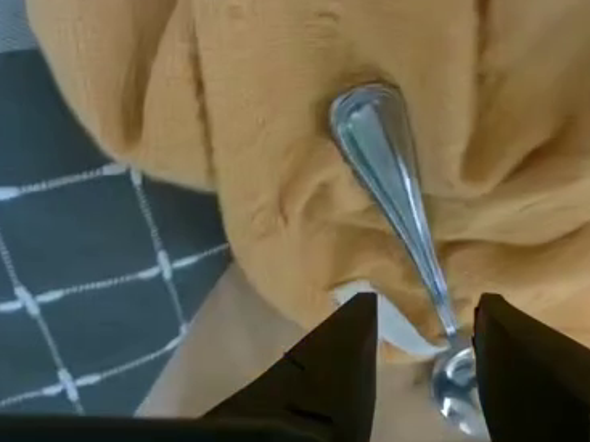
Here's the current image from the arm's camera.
1. Please report how much more distance separates the camera from pixel column 483, row 196 than from pixel column 494, row 45. Report lengths in inches. Leave out the unit.
0.8
2. Seen from the camera, which is farther off, pixel column 381, row 65 or pixel column 303, row 246?
pixel column 303, row 246
3. Quick one: depth of the utensil handle at column 389, row 193 (inches)? Leave out the unit.
5.7
4. I want the one farther from the camera, pixel column 16, row 77 or pixel column 368, row 266.
pixel column 368, row 266
5. What distance is pixel column 375, row 156 from the camera at (inches)? Leave out the unit.
5.5
6. how far between pixel column 494, row 45 and the utensil handle at column 389, row 193
Report lengths in inches. Leave out the unit.
1.9
